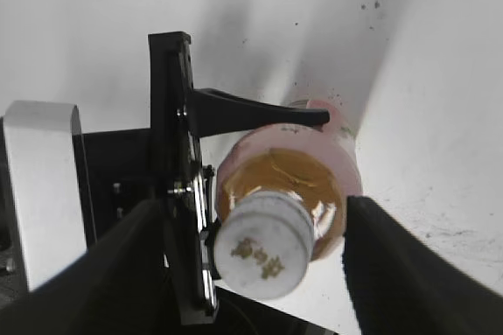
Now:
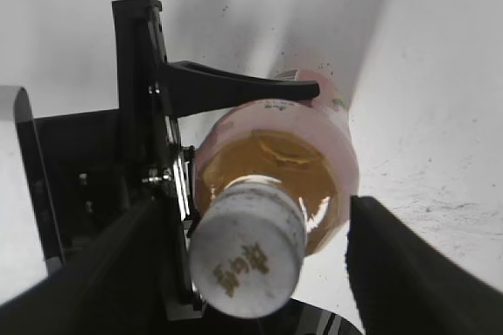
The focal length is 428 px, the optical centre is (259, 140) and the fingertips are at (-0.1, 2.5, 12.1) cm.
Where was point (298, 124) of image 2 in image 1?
[310, 145]
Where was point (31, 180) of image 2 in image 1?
[80, 184]
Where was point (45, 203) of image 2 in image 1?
[88, 205]
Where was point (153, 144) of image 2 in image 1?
[179, 160]
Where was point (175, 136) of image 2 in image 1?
[197, 155]
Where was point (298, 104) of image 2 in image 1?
[310, 128]
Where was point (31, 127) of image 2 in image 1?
[80, 140]
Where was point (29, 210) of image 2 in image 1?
[78, 210]
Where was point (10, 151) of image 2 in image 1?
[65, 158]
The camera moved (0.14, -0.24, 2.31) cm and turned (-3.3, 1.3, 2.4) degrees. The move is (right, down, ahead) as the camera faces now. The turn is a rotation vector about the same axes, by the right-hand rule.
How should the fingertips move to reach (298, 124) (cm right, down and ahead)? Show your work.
Match in image 1: (310, 145)
Lens distortion: small
Corrected for the turn = (310, 145) rotated by (3.3, -1.3, -2.4) degrees = (300, 118)
Parallax in y = 118 - 124 = -6 px, too small to triangulate
Estimated depth ≈ 13.9 cm
Right of the camera = (x - centre x) × depth / focal length = (298 - 259) × 13.9 / 428 = 1.3 cm
Down from the camera = (y - centre y) × depth / focal length = (124 - 140) × 13.9 / 428 = -0.5 cm
Offset = (right, down, depth) - fingertips = (1.3, -0.5, 13.9) - (-0.1, 2.5, 12.1) = (1.4, -3.0, 1.8) cm
Between the fingers? no
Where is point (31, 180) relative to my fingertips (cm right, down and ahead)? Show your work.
Match in image 1: (80, 184)
Lens distortion: small
Corrected for the turn = (80, 184) rotated by (3.3, -1.3, -2.4) degrees = (71, 167)
Parallax in x = 71 - 31 = 40 px
Pixels from centre = 71 - 259 = -188 px
Depth = (focal length × move right - pixels from centre × move ahead) / parallax = (428 × 0.14 - (-188) × 2.31) / 40 = (59.92 - (-434.28)) / 40 = 494.2 / 40 = 12.4 cm
Right of the camera = (x - centre x) × depth / focal length = (31 - 259) × 12.4 / 428 = -6.6 cm
Down from the camera = (y - centre y) × depth / focal length = (180 - 140) × 12.4 / 428 = 1.2 cm
Offset = (right, down, depth) - fingertips = (-6.6, 1.2, 12.4) - (-0.1, 2.5, 12.1) = (-6.5, -1.3, 0.3) cm
Between the fingers? no
